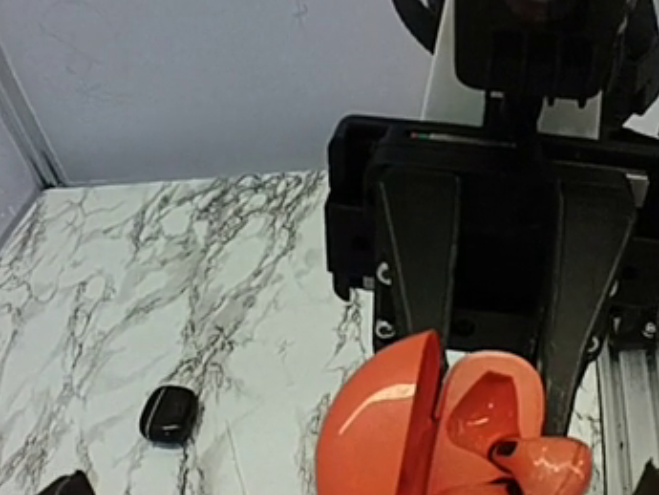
For point x=92, y=43 versus point x=484, y=467, the deeper object is point x=92, y=43.
For point x=363, y=236 versus point x=277, y=107, the deeper object is point x=277, y=107.
For point x=287, y=383 versus point x=121, y=54, the deeper object is point x=121, y=54.
In the real scene, point x=287, y=383 and point x=484, y=467 are separated by 43 centimetres, point to point.
